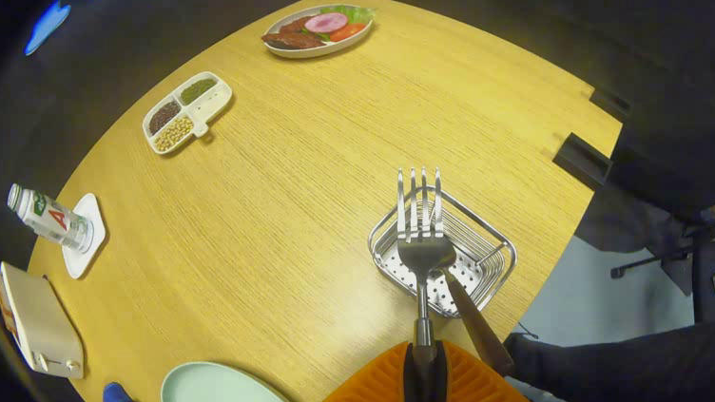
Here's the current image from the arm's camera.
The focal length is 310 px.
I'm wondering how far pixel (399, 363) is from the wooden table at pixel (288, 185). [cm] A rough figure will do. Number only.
28
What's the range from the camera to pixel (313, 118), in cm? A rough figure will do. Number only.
41
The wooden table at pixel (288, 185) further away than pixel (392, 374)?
yes
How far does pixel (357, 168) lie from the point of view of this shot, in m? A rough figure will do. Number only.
0.36
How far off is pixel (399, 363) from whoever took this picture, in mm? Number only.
114
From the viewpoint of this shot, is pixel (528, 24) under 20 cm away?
no
